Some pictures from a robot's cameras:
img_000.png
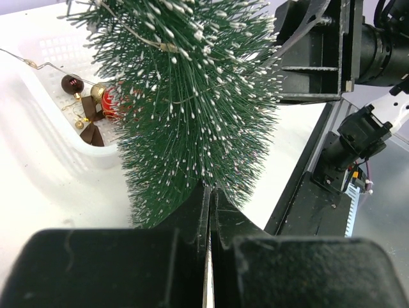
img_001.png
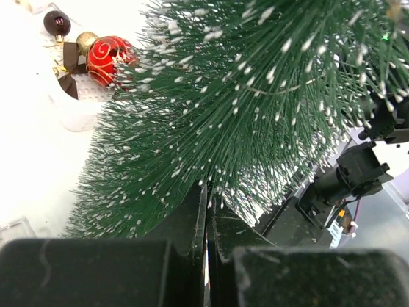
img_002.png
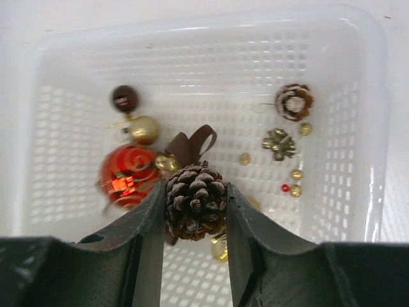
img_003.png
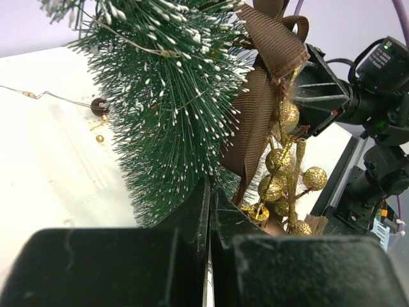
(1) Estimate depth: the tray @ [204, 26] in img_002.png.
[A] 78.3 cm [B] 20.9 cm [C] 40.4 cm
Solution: B
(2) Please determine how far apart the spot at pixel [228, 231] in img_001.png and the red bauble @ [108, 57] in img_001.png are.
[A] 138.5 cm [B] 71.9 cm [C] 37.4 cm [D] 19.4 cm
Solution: C
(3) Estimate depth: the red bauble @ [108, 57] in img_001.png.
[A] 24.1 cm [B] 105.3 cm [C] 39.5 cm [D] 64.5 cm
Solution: C
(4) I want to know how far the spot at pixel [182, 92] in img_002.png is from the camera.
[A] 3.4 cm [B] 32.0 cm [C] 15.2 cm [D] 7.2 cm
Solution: B
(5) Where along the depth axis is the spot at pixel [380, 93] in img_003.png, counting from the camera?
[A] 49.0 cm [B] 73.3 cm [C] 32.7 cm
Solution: C
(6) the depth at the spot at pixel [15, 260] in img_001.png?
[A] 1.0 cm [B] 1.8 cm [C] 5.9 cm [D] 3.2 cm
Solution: D
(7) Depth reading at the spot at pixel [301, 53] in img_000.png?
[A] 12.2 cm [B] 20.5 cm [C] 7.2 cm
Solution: B
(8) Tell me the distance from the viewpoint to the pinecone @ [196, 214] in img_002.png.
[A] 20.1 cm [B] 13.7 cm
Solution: B
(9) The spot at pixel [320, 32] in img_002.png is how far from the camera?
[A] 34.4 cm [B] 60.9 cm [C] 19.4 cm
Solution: C
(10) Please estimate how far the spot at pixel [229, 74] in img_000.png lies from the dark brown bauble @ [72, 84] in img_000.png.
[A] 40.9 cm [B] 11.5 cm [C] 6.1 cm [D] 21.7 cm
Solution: A
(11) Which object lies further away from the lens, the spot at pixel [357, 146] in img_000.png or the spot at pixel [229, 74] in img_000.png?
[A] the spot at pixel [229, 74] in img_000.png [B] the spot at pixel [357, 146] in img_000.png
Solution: B
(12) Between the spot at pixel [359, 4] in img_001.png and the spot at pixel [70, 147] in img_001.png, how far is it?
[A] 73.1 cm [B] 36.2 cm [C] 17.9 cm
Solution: B
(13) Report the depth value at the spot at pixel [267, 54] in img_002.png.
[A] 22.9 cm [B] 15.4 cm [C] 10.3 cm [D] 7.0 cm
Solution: A
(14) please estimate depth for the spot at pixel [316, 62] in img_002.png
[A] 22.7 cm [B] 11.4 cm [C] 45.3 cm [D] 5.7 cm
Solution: A
